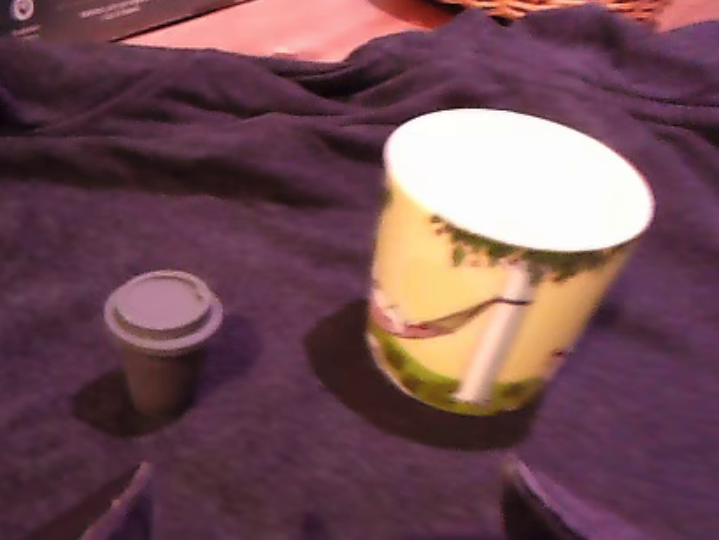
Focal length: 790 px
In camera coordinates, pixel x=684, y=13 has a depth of 678 mm.
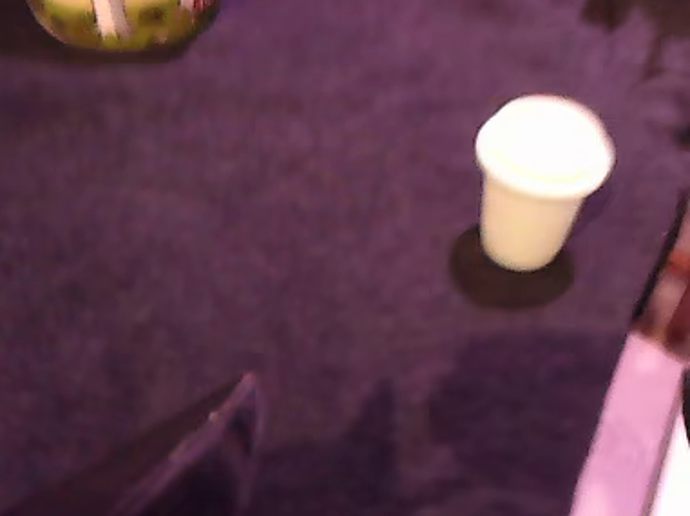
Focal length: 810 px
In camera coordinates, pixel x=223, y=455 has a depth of 117 mm.
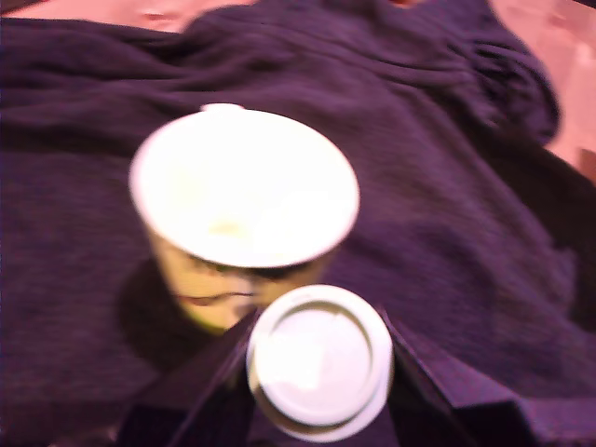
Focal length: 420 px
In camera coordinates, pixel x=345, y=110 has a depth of 276 mm.
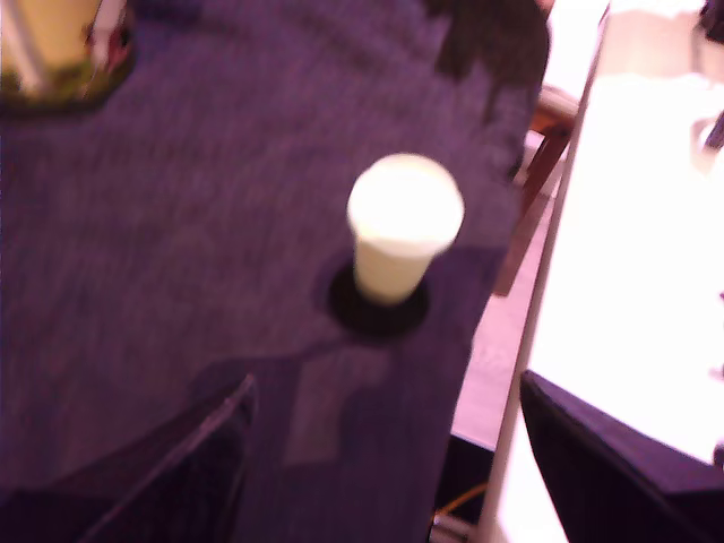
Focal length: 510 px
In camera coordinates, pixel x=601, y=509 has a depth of 90 mm.
